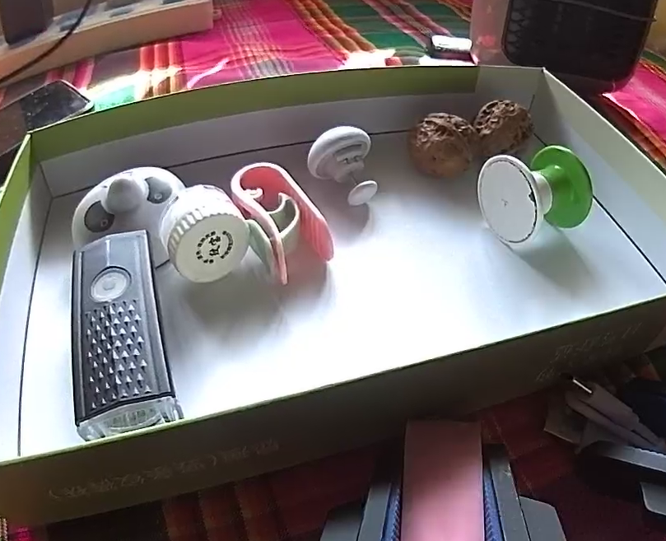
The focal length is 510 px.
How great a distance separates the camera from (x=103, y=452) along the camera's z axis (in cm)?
9.1

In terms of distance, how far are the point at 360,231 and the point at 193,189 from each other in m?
0.06

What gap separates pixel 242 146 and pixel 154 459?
149mm

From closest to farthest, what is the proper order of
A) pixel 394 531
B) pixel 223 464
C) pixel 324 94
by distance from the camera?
1. pixel 394 531
2. pixel 223 464
3. pixel 324 94

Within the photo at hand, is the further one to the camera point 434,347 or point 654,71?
point 654,71

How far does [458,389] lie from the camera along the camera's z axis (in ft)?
0.38

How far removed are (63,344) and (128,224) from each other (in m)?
0.04

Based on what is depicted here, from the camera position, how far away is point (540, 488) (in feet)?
0.39

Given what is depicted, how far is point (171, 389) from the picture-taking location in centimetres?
11.5

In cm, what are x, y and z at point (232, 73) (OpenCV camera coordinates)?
(-6.4, -11.8, 28.7)

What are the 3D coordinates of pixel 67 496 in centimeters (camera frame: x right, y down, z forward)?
(-6.5, 4.9, 9.9)

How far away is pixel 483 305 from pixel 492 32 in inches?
7.52

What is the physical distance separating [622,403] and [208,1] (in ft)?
1.22

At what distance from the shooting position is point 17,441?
12.2cm

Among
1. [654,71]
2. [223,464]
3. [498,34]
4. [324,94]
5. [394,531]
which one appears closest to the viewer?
[394,531]

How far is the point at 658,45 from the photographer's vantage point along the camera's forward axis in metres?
0.48

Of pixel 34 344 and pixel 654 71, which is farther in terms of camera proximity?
pixel 654 71

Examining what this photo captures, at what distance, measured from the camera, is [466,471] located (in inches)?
3.91

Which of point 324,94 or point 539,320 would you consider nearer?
point 539,320

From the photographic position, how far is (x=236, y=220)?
0.514 feet

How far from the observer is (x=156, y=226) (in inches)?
6.54

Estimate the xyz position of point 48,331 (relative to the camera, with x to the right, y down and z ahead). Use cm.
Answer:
(-9.8, 1.7, 15.2)

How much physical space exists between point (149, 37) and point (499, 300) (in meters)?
0.32
